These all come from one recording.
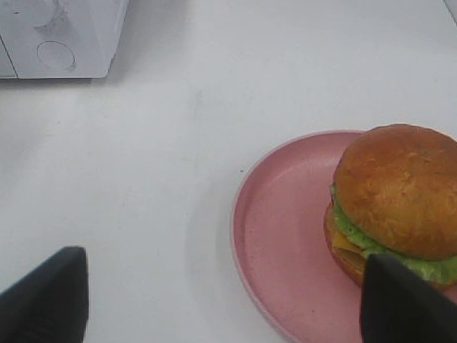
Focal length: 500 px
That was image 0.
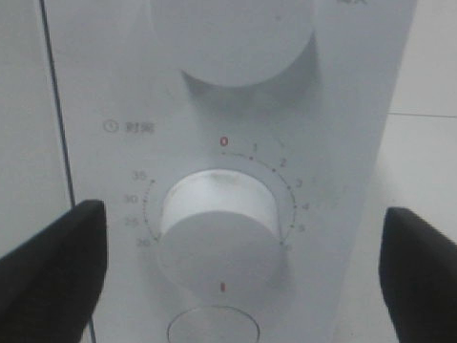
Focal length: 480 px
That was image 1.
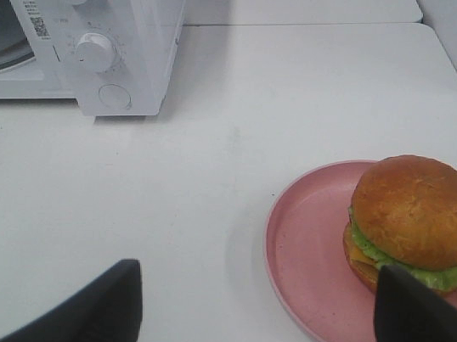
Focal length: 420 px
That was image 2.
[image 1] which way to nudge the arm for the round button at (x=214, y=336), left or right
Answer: left
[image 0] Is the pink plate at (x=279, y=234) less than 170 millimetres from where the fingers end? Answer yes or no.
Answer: no
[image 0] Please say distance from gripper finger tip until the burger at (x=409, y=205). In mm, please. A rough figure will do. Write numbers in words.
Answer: two hundred twenty-nine millimetres
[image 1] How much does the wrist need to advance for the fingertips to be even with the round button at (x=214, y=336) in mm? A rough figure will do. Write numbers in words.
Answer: thirty-eight millimetres
